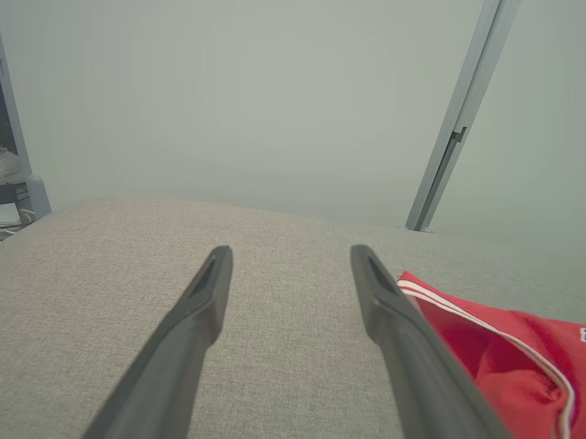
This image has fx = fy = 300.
**Question:** From the camera's point of view, which is nearer: the spot at (x=69, y=65) or the garment @ (x=548, y=360)?
**Answer:** the garment @ (x=548, y=360)

**Question:** Say how far the spot at (x=522, y=60) is from the spot at (x=272, y=256). In m, please.
**Answer:** approx. 0.695 meters

**Question:** What is the distance between the camera and the spot at (x=508, y=141) in m?
**Answer:** approx. 0.682 meters

**Question:** Out of the spot at (x=230, y=82) and the spot at (x=251, y=367), which one is the farther away?
**Answer:** the spot at (x=230, y=82)

**Question:** Nearer to camera: the spot at (x=272, y=256), or the spot at (x=547, y=68)?
**Answer:** the spot at (x=272, y=256)

**Question:** Checking: how far is the spot at (x=522, y=60) from my camera right now in m?
**Answer:** approx. 0.615 meters

